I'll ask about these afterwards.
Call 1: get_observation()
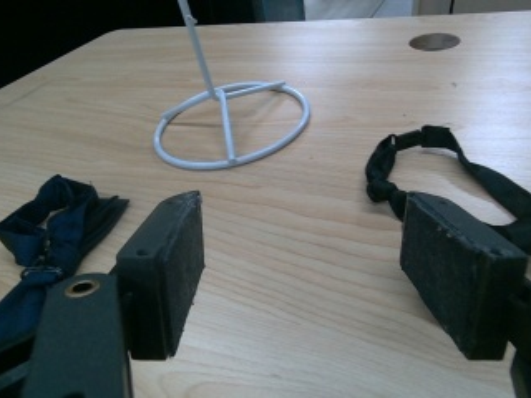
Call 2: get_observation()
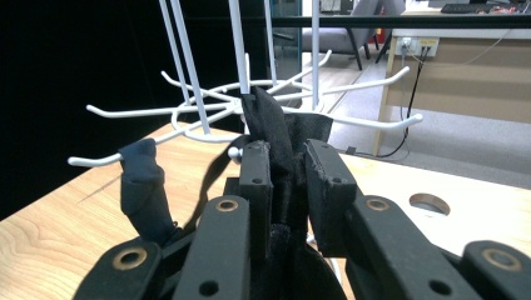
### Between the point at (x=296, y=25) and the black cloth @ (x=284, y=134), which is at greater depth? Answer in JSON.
{"result": "point at (x=296, y=25)"}

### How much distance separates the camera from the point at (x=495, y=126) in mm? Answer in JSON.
{"result_mm": 1767}

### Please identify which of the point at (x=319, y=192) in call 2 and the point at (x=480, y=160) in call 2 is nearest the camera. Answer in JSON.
{"result": "point at (x=319, y=192) in call 2"}

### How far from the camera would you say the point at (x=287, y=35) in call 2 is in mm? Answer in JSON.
{"result_mm": 1595}

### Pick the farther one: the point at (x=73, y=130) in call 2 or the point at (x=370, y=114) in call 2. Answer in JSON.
{"result": "point at (x=370, y=114) in call 2"}

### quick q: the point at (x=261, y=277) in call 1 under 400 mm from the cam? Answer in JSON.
{"result": true}

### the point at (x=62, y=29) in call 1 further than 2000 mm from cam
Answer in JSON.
{"result": false}

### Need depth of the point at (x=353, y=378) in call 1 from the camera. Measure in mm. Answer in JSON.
{"result_mm": 144}

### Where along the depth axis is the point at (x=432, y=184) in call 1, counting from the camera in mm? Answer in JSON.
{"result_mm": 215}

